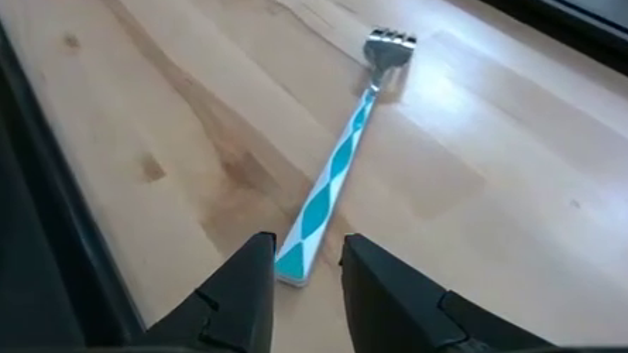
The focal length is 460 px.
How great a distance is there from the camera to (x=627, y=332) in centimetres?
18.7

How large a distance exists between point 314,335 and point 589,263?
12.4cm

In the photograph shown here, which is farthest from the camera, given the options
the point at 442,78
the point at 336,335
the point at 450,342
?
the point at 442,78

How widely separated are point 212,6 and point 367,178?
0.646 ft

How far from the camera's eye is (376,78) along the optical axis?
0.276 meters

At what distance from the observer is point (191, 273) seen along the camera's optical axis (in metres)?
0.192

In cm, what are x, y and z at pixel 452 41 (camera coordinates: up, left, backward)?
(9.1, -9.3, -32.0)

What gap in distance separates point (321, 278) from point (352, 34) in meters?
0.191

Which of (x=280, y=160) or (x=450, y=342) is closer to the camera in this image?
(x=450, y=342)

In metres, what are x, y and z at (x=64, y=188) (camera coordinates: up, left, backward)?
(-0.005, 0.110, -0.194)

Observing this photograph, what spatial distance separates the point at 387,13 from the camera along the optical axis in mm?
342

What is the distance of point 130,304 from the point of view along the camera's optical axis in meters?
0.162

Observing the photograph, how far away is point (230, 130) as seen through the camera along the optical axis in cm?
25.2

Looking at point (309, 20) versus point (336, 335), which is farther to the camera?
point (309, 20)

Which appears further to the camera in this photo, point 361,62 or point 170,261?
point 361,62

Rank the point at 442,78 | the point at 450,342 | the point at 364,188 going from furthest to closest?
1. the point at 442,78
2. the point at 364,188
3. the point at 450,342

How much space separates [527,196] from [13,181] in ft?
0.835

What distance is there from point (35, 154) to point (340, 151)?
0.487 feet

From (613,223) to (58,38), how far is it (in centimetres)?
34.7

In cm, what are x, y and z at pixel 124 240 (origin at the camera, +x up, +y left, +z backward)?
(-2.9, 8.5, -20.1)

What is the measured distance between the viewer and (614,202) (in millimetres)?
231

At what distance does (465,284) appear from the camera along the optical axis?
0.645ft

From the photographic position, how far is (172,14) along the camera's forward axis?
13.02 inches
